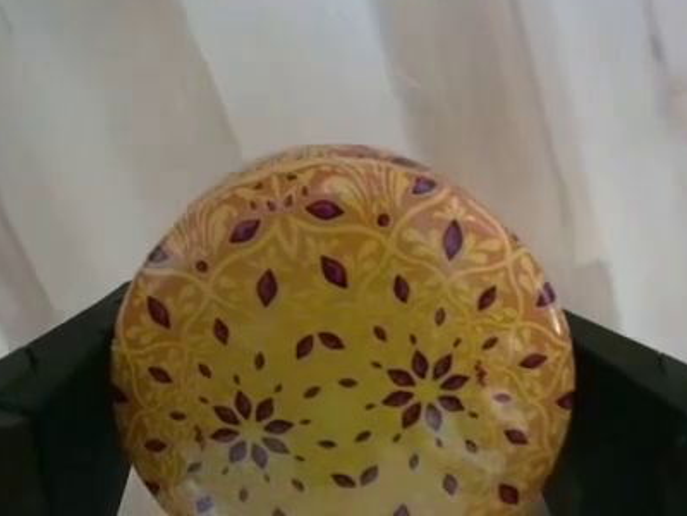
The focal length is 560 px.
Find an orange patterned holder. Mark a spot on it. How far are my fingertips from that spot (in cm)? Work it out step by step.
Where the fingertips would meet: at (323, 304), depth ≈ 10.9 cm
Orange patterned holder: at (344, 370), depth ≈ 7.2 cm
Forward = object depth − fingertip depth = 7.2 − 10.9 = -3.7 cm
Right of the fingertips ≈ -0.1 cm
Down from the fingertips ≈ 0.2 cm
Distance = √(forward² + right² + down²) = √((-3.7)² + (-0.1)² + 0.2²) = 3.7 cm
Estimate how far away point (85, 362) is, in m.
0.072
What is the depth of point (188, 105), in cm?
14.9
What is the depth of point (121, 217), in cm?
15.8
